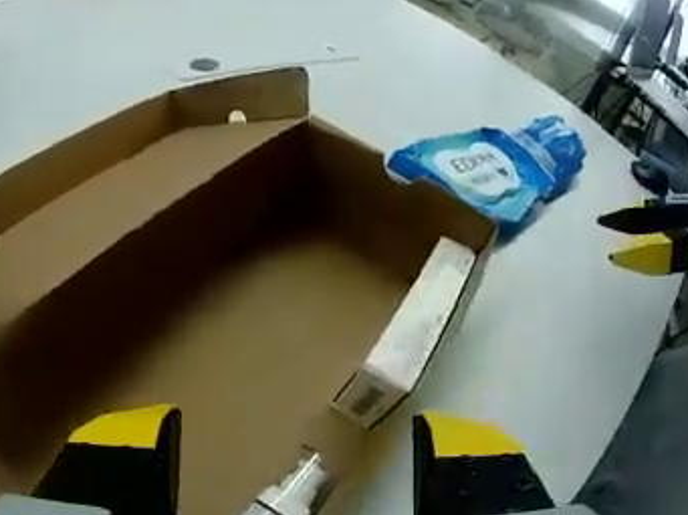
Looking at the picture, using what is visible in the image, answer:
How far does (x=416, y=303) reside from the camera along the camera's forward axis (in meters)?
0.235

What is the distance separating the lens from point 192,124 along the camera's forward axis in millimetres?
357

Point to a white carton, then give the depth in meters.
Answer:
(416, 332), 0.223 meters

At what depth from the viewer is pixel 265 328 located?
0.894 ft

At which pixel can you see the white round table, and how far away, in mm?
(37, 73), 402 mm

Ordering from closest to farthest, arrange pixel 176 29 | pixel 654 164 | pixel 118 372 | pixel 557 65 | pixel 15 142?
pixel 118 372, pixel 15 142, pixel 176 29, pixel 654 164, pixel 557 65

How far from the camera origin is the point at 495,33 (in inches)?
97.12

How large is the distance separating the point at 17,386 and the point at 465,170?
0.395 m

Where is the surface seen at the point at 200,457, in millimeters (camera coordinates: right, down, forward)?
(-75, 112, 207)

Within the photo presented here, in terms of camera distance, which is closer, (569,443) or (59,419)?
(59,419)

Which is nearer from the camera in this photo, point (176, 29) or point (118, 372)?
point (118, 372)

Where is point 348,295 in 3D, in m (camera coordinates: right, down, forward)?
(0.003, 0.028, 0.307)

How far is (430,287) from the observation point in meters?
0.245

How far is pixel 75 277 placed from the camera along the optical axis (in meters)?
0.166

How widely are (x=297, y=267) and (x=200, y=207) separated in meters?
0.101

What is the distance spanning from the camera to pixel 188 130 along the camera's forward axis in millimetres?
353

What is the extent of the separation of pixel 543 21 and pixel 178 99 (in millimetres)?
2224

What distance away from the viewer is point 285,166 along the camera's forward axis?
29.4 centimetres

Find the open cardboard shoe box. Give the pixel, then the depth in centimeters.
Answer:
(180, 277), 25.3 centimeters

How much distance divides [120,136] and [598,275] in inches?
19.49
